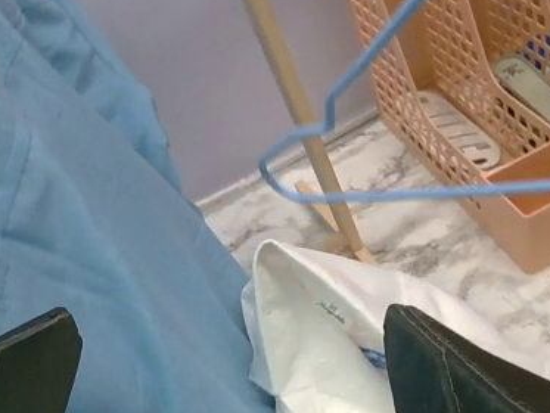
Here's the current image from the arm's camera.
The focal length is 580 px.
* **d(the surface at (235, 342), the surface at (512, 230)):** 0.296 m
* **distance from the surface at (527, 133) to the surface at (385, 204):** 0.169 m
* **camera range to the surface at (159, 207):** 0.409 m
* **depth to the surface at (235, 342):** 0.398 m
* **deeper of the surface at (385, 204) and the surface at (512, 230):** The surface at (385, 204)
